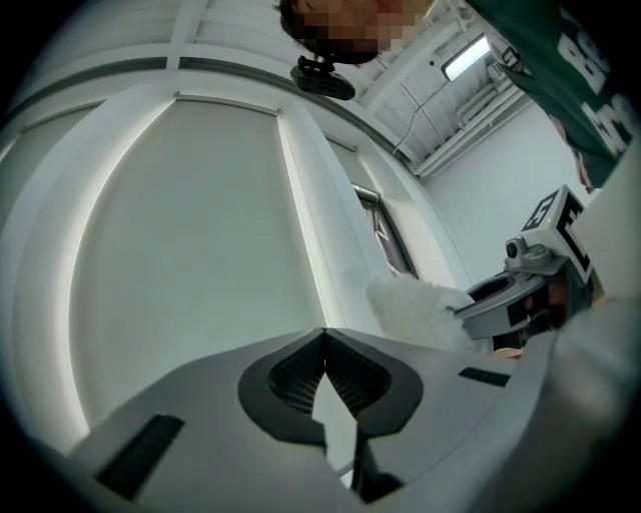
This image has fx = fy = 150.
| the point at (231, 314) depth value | 0.318 m |
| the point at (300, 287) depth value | 0.442 m |
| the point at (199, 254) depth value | 0.328 m |
